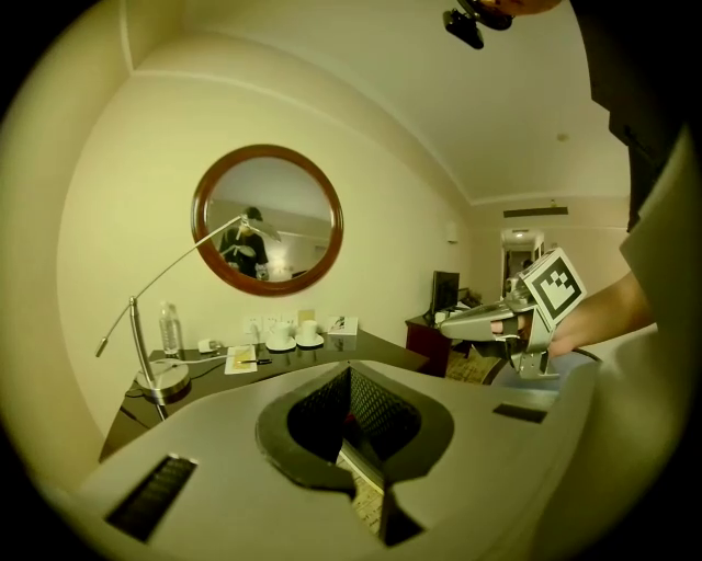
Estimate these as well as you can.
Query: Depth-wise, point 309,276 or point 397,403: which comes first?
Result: Point 397,403.
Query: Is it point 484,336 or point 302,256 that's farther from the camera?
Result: Point 302,256.
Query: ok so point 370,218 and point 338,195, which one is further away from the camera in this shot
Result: Point 370,218.
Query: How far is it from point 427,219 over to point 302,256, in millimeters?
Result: 1526 mm.
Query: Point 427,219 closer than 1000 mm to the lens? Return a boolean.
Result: False
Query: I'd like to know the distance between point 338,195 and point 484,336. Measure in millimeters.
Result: 1043 mm.
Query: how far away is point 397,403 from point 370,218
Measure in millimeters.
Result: 1220 mm.
